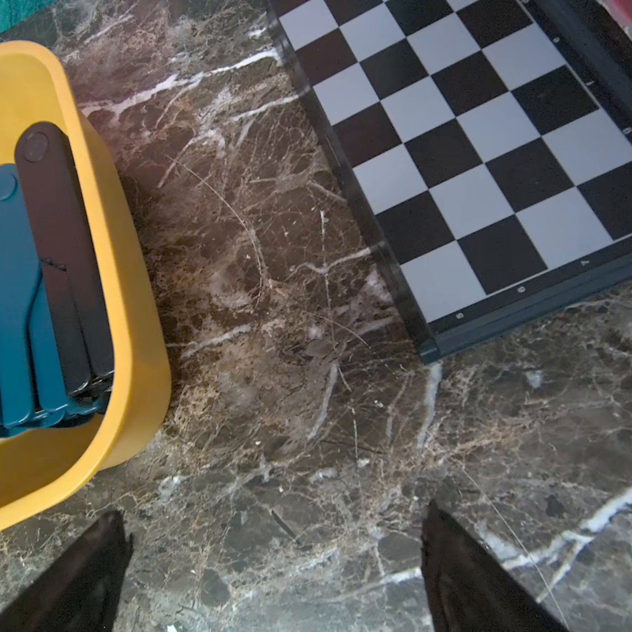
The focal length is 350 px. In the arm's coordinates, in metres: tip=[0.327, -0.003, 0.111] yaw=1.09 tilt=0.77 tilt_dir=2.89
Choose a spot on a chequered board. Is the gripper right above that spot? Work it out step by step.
Chequered board: at (509, 185)
Spot straight below the gripper: (313, 482)
Gap right in the picture ≈ 0.099 m
Gap up in the picture ≈ 0.127 m
Picture right, in the arm's axes = (cos(yaw), sin(yaw)) = (cos(1.09), sin(1.09)) = (0.462, 0.887)
Picture up, in the arm's axes = (-sin(yaw), cos(yaw)) = (-0.887, 0.462)
Move = gap right · picture right + gap up · picture up = 0.099 · (0.462, 0.887) + 0.127 · (-0.887, 0.462) = (-0.067, 0.146) m
Goal = tip + move = (0.327, -0.003) + (-0.067, 0.146) = (0.260, 0.143) m
Distance to move = √((-0.067)² + 0.146²) = 0.161 m
Lined up (within 0.02 m)? 0.161 ≥ 0.02, so no
